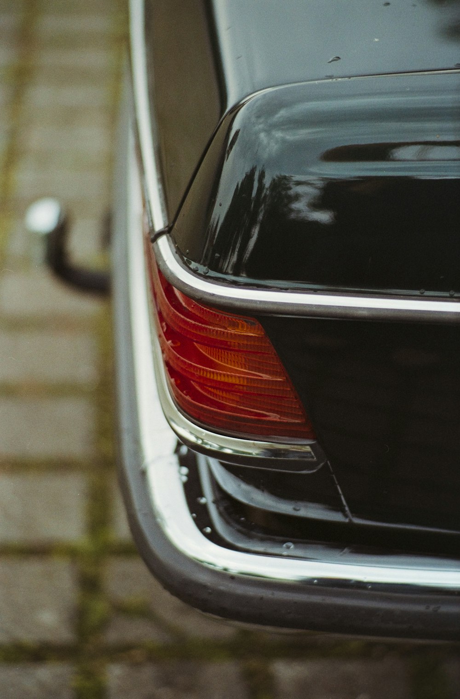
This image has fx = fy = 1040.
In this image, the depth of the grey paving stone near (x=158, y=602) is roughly 1.475 metres.
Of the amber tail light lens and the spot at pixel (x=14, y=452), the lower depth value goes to the amber tail light lens.
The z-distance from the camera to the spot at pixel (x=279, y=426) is 1.087 metres.
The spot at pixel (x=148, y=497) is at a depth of 1.209 metres.
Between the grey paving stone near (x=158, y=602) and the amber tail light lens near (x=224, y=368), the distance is 0.529 metres.
